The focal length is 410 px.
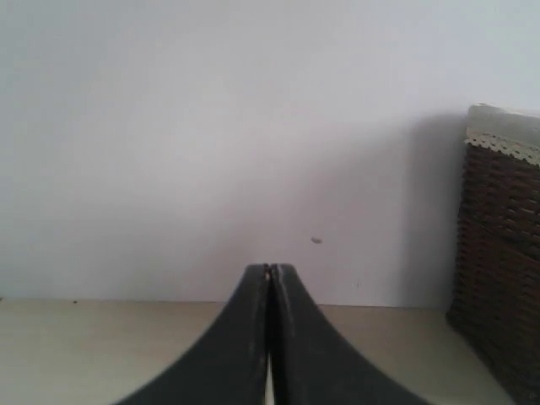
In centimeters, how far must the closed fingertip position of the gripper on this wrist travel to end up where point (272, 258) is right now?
59.4

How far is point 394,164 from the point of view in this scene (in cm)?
67.1

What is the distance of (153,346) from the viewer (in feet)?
1.99

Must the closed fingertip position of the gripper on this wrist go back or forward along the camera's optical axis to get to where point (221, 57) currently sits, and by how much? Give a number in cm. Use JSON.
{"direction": "forward", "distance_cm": 48.7}

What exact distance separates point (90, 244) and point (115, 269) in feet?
0.19

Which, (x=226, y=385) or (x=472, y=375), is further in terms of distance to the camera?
(x=472, y=375)

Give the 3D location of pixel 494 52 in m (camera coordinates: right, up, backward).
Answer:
(0.339, 0.196, -0.629)

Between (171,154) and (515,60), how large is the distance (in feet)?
1.78

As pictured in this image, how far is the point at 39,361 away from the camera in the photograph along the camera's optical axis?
22.12 inches

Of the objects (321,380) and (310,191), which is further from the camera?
(310,191)

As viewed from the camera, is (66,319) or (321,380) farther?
(66,319)

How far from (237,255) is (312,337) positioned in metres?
0.63

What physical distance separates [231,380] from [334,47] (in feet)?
1.98

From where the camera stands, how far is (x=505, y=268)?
57.4 centimetres

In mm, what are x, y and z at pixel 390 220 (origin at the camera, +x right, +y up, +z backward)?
(205, -62, -699)

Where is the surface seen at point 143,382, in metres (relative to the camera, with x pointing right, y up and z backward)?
(-0.160, -0.255, -0.538)

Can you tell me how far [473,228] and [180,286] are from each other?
0.48m

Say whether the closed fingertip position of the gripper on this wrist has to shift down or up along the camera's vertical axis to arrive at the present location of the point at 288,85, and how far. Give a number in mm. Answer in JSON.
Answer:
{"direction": "up", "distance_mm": 180}

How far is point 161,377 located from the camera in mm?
65

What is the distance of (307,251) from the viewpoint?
0.71 m

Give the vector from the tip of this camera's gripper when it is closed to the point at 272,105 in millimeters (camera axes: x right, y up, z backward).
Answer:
(4, 151, -512)

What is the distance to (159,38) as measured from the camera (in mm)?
594

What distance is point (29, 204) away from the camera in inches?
25.69

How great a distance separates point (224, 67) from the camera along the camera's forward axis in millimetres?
611

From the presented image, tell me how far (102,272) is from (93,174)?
17.0 cm
